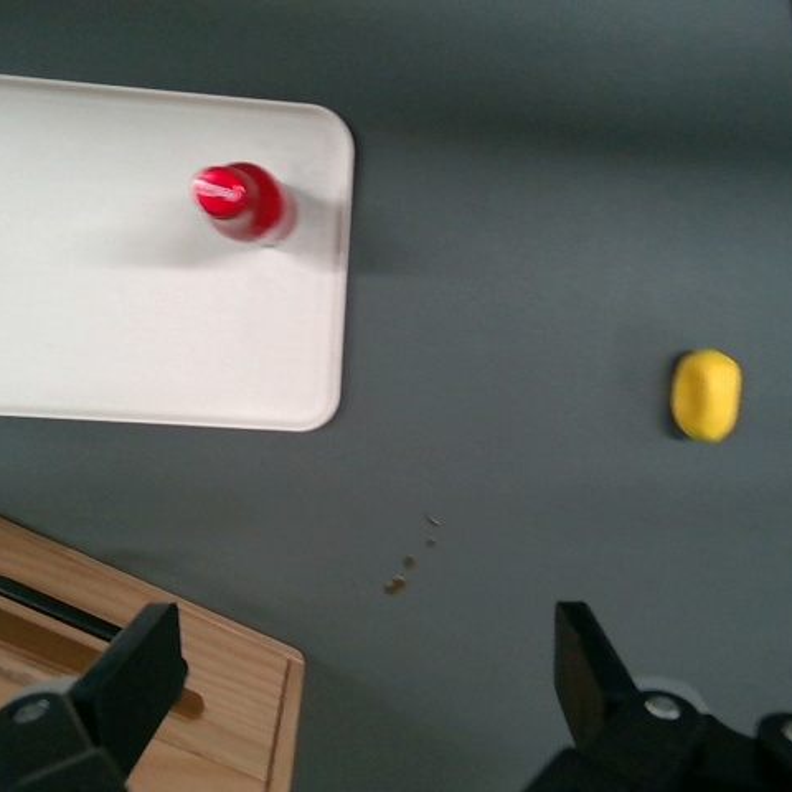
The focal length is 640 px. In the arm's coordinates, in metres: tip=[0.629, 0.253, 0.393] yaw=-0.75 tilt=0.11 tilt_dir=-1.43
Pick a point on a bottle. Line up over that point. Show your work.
Bottle: pixel (241, 203)
Going straight down, the gripper lands at: (350, 366)
Gap right in the picture ≈ -0.057 m
Gap up in the picture ≈ 0.119 m
Picture right, in the arm's axes = (cos(yaw), sin(yaw)) = (cos(-0.75), sin(-0.75)) = (0.732, -0.682)
Picture up, in the arm's axes = (-sin(yaw), cos(yaw)) = (0.682, 0.732)
Move = gap right × picture right + gap up × picture up = -0.057 × (0.732, -0.682) + 0.119 × (0.682, 0.732) = (0.039, 0.126) m
New position = tip + move = (0.629, 0.253) + (0.039, 0.126) = (0.668, 0.379) m
Length of the move = √(0.039² + 0.126²) = 0.132 m
Lined up before moving (within 0.02 m)? 0.132 ≥ 0.02, so no
